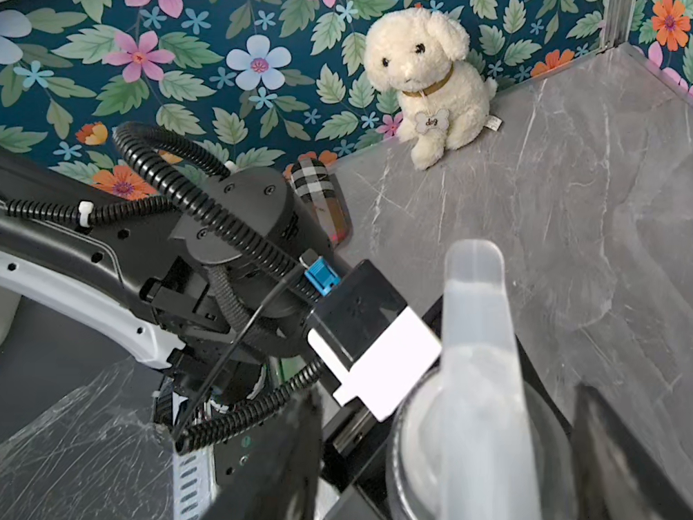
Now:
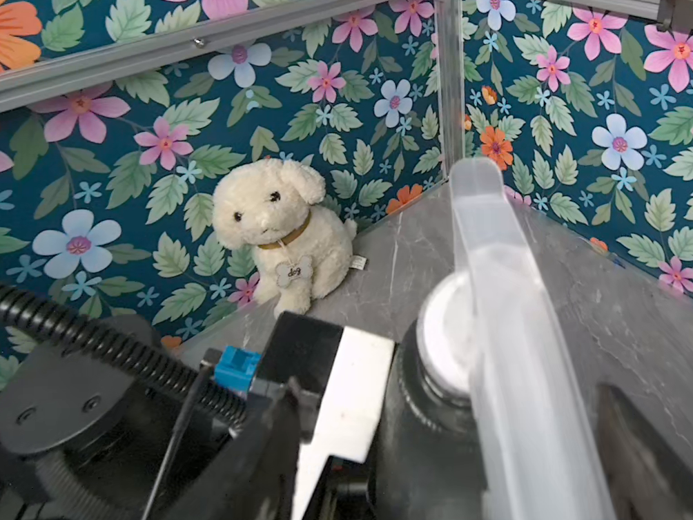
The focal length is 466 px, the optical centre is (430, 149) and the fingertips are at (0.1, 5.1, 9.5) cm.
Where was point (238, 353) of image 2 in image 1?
[326, 266]
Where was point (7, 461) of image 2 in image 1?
[192, 260]
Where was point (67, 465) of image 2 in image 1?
[227, 277]
